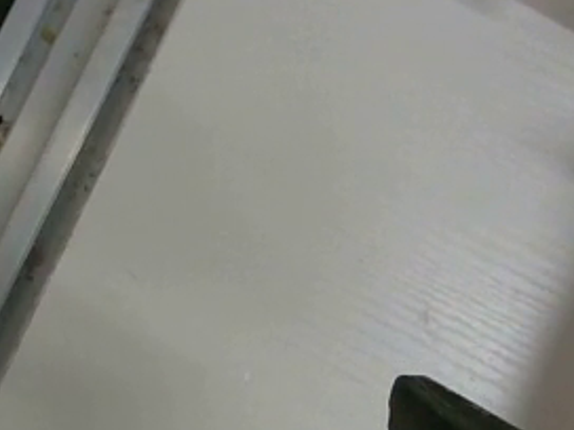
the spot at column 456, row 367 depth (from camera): 9 in
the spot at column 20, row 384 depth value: 9 in
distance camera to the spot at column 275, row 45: 10 in
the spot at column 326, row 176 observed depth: 10 in
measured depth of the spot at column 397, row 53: 10 in
